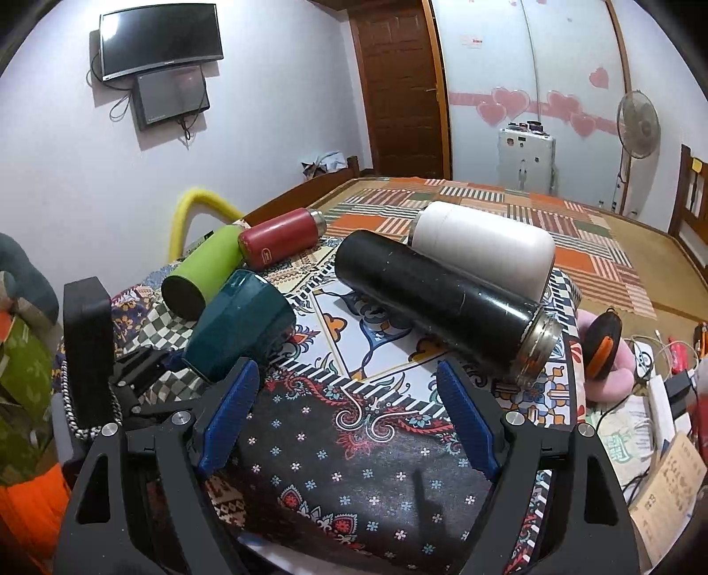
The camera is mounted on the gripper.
Report the depth value at point (537, 377). 13.4 cm.
Order point (553, 270) and point (203, 446) by distance to the camera: which is closest? Point (203, 446).
What is the depth value of point (312, 194)? 111.7 cm.
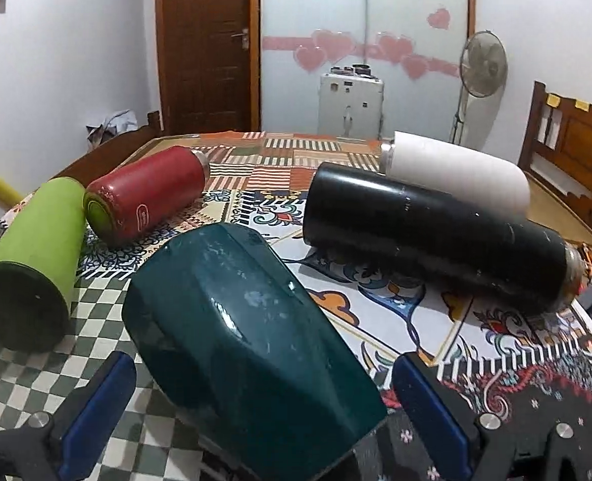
Report the depth value at point (497, 326). 17.0 cm.
Order point (54, 134) and point (498, 268) by distance to the camera: which is closest? Point (498, 268).
What is the depth value of point (42, 76)? 97.3 cm.
